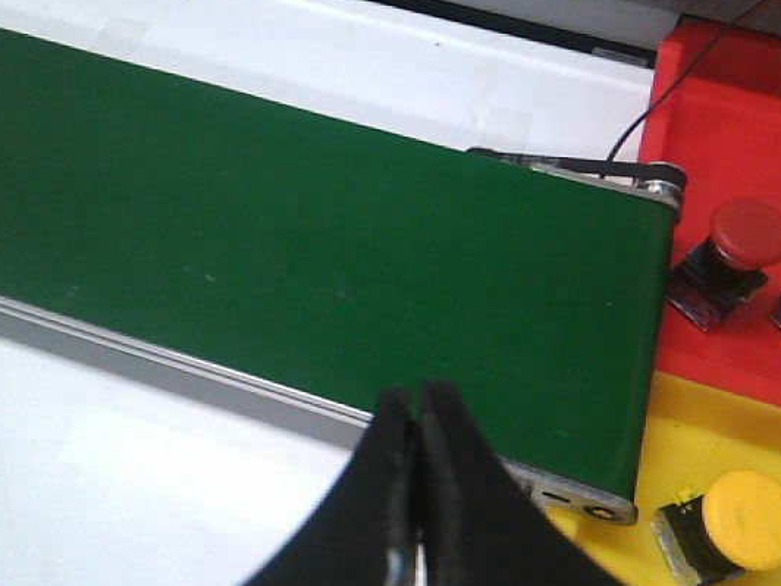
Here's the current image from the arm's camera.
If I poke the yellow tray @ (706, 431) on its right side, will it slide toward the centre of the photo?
yes
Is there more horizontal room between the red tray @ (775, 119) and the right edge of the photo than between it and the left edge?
no
